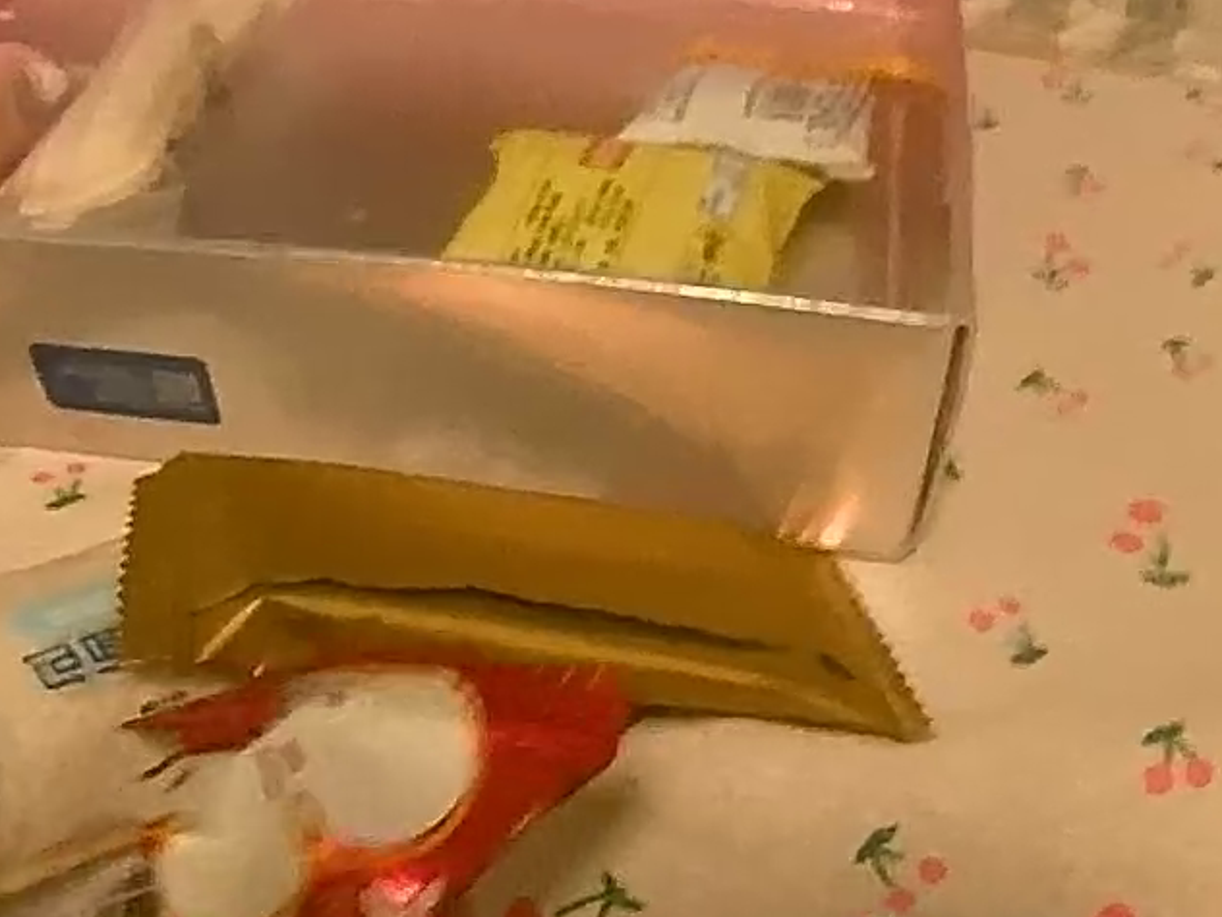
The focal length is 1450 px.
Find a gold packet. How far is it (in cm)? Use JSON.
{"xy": [260, 567], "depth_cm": 17.3}
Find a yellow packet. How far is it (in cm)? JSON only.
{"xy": [573, 200], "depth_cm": 23.9}
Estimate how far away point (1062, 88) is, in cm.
31.9
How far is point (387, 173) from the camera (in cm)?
29.6
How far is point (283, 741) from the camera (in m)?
0.137
